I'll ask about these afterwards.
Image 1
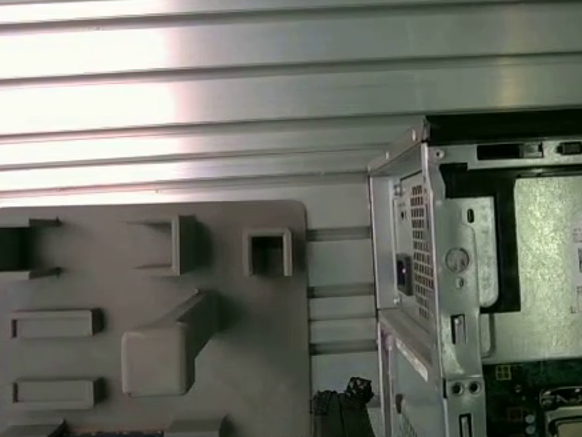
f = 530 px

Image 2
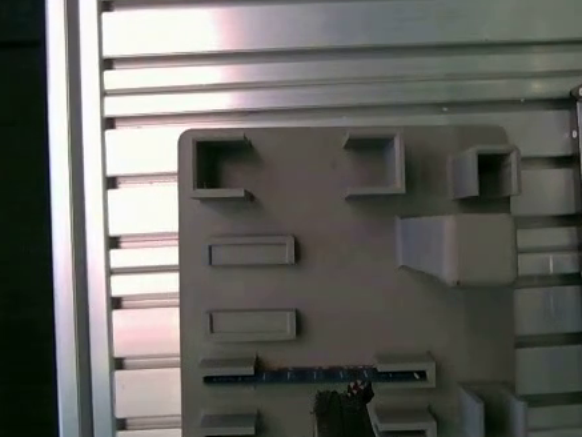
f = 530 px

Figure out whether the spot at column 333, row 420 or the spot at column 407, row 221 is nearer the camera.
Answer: The spot at column 333, row 420 is closer to the camera.
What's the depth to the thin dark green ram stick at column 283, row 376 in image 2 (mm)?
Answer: About 332 millimeters from the camera.
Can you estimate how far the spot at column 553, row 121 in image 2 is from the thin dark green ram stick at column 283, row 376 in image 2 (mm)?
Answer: It comes to 246 millimeters.
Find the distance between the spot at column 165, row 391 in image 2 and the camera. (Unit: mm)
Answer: Somewhere near 350 millimeters.
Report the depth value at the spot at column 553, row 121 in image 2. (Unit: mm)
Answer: Roughly 349 millimeters.
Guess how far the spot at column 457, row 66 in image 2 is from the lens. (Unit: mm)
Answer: That's 350 millimeters.
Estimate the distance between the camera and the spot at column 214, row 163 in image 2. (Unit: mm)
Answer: That's 345 millimeters.
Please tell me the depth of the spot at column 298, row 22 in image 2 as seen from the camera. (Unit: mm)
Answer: 352 millimeters.
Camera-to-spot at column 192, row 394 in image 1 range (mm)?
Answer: I'd say 367 millimeters.
